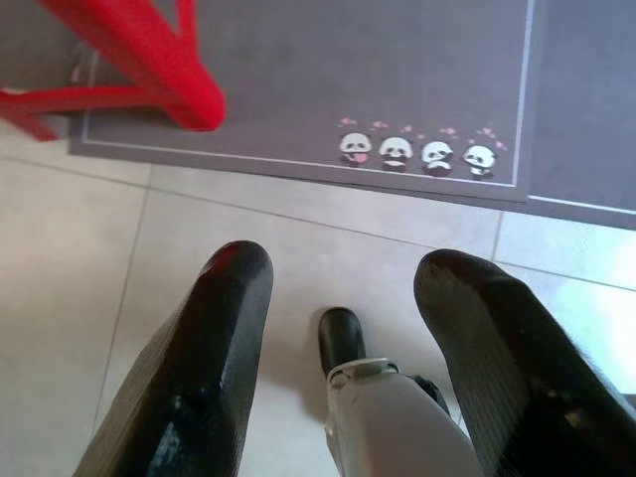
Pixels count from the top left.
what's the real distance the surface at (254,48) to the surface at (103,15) 31.4cm
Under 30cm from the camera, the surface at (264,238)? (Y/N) N
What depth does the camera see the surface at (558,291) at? 65.3cm
